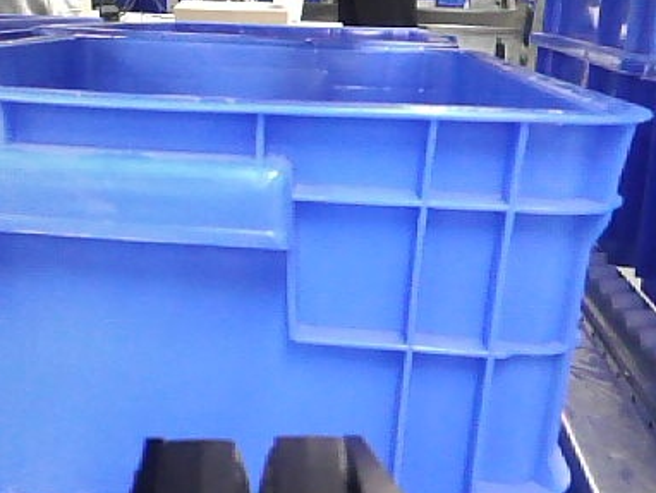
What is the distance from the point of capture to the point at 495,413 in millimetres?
293

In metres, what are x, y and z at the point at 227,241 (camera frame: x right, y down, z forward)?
(-0.030, -0.002, 0.254)

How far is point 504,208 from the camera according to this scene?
0.868ft

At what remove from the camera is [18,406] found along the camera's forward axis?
0.30 m

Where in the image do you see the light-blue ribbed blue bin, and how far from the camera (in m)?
[162, 248], 0.271 m

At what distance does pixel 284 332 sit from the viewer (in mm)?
282

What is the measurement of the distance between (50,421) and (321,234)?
122mm

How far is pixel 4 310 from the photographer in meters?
0.28

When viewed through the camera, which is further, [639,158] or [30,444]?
[639,158]

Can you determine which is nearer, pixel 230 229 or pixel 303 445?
pixel 303 445

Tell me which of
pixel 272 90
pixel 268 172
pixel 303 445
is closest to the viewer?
pixel 303 445

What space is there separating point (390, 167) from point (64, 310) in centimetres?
11.9

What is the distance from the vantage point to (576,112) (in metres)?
0.26

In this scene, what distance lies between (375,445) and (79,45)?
44.3cm

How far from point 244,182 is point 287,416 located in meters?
0.09

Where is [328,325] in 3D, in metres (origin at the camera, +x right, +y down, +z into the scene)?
(0.000, 0.026, 0.282)

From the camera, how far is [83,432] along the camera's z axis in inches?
11.74

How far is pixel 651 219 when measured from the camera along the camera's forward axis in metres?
0.63
